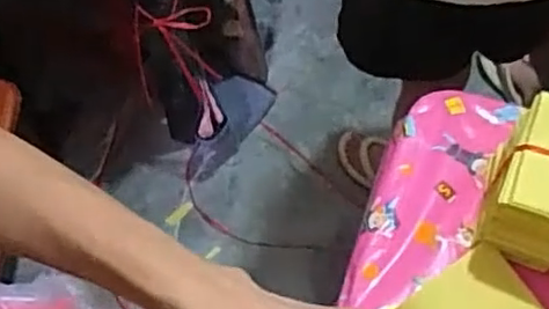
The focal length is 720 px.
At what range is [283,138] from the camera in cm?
161.4

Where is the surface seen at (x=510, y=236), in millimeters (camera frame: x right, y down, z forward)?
(213, 75, 661)

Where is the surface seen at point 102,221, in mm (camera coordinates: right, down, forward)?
(-95, 37, 395)

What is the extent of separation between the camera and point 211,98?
149.1 cm

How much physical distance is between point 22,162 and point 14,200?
0.073 ft

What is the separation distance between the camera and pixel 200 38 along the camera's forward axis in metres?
1.61

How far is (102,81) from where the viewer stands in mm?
1743

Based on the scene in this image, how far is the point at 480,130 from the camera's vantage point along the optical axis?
78.3 cm

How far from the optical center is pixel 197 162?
1612mm

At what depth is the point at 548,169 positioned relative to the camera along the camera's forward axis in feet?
2.03

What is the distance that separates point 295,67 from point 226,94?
0.18 metres

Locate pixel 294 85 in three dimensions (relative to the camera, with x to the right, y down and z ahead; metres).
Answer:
(0.047, -0.163, 1.701)

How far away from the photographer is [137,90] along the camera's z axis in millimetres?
1708

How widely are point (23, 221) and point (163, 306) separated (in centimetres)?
9.4

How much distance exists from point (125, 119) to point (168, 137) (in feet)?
0.46

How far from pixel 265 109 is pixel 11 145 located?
125.2cm

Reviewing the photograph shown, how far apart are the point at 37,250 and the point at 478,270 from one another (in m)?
0.43

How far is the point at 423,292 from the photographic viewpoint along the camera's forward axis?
0.68 meters
